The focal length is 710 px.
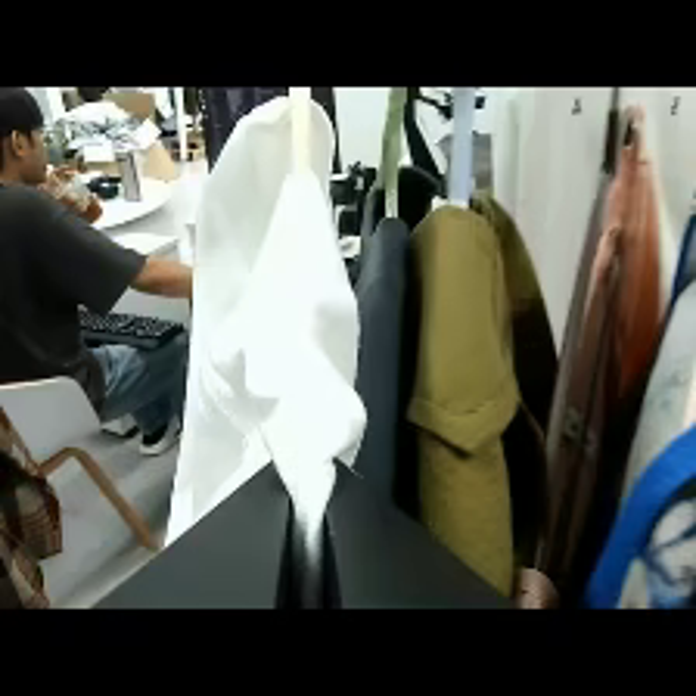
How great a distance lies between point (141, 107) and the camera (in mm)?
4062

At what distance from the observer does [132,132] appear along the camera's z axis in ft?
13.078

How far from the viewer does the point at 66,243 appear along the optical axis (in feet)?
5.508

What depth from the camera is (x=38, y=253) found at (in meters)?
1.675

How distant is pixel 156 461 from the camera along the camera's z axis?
272.6cm

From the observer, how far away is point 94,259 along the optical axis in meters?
1.702

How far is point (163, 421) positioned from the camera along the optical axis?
2.703 metres

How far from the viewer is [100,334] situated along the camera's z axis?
2.279 metres

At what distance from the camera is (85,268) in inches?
67.12
